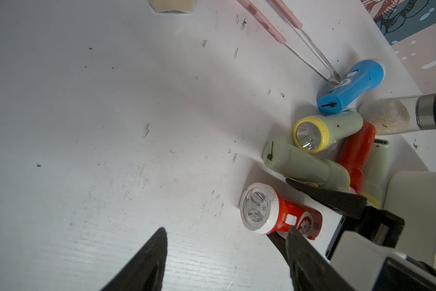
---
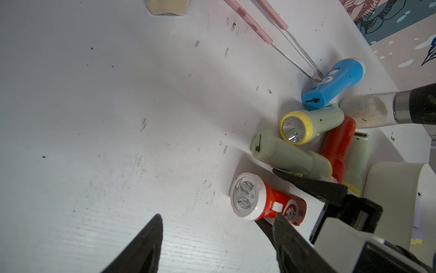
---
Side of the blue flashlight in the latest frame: right.
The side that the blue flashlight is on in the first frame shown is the right.
